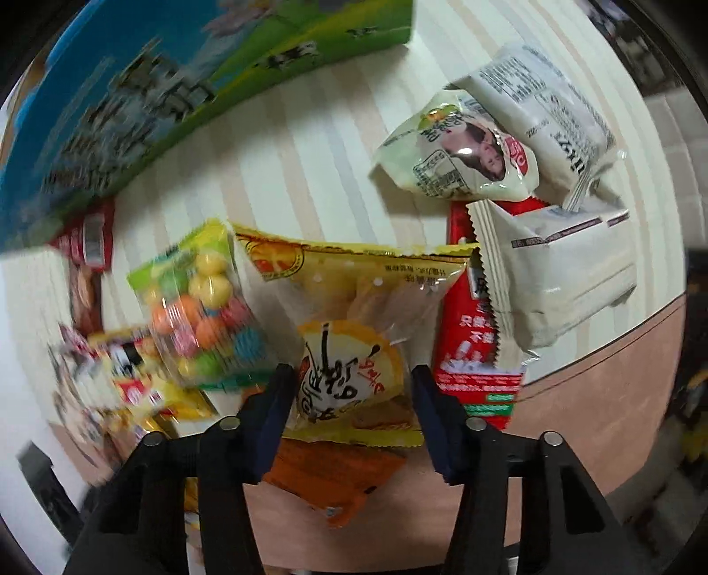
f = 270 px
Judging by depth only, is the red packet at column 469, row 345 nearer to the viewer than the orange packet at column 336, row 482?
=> Yes
